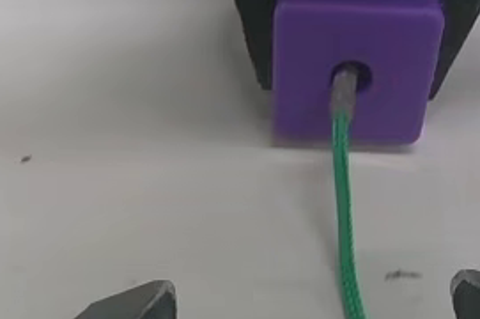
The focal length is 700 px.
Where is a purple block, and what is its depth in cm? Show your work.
Location: (356, 2)
Opposite edges: (273, 38), (438, 45)
Size in the image = sqrt((438 - 273)**2 + (45 - 38)**2) = 165 px
Actual size ~ 2.9 cm
Distance = focal length * actual size / size in the image = 700 * 2.9 / 165 = 12.3 cm
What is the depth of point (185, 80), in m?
0.154
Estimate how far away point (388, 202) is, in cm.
13.2
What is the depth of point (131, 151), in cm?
14.2
